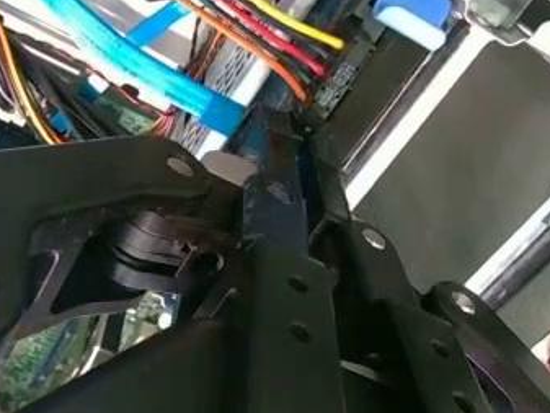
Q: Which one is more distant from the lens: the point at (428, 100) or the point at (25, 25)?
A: the point at (25, 25)
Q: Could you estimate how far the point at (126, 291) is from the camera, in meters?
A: 0.106 metres
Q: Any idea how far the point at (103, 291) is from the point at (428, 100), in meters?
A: 0.096 metres
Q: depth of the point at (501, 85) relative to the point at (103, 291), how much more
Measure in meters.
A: 0.137 metres
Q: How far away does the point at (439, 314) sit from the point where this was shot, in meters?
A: 0.117 metres
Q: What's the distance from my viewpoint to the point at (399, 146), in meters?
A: 0.169 metres
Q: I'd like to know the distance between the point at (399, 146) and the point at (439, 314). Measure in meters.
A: 0.062 metres
